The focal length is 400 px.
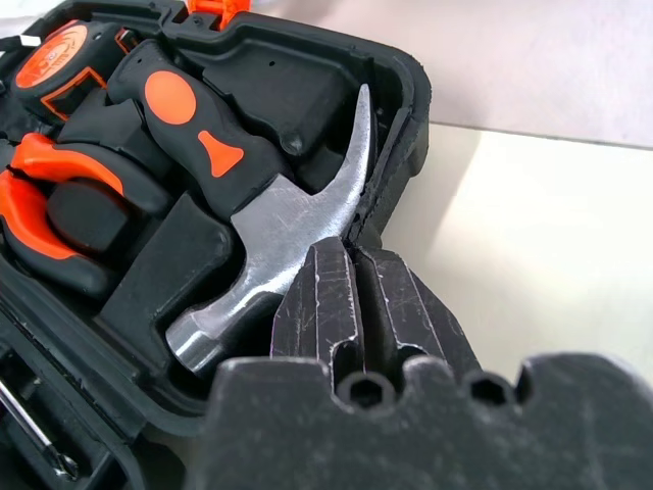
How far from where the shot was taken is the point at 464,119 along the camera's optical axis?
14.6 centimetres

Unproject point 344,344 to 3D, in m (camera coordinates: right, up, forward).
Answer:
(0.003, -0.016, 0.063)

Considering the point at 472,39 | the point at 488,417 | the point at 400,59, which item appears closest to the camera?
the point at 488,417

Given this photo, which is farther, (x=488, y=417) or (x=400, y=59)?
(x=400, y=59)

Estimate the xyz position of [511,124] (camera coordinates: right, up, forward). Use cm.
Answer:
(6.6, 4.1, 14.0)

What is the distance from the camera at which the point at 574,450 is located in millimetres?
44

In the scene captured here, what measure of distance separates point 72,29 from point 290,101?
0.465ft

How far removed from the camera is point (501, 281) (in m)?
0.120

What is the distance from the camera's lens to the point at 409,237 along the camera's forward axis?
0.438 ft

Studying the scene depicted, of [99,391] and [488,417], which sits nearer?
[488,417]

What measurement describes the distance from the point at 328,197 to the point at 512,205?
61 mm

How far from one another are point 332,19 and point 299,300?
0.531 feet

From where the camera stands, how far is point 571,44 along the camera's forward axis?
0.484ft

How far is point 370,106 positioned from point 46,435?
0.143 meters

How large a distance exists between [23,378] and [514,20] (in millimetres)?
224

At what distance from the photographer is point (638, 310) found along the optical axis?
0.351 ft

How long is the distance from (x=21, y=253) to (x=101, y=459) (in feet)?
0.265

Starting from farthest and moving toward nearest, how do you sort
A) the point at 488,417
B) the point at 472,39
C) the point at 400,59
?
the point at 472,39 > the point at 400,59 > the point at 488,417

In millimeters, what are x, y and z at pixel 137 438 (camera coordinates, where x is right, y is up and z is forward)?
(-53, -57, 116)

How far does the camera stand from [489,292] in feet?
0.394

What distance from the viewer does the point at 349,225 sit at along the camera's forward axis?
0.106 meters

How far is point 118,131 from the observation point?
16.2cm

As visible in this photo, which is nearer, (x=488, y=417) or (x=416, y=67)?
(x=488, y=417)
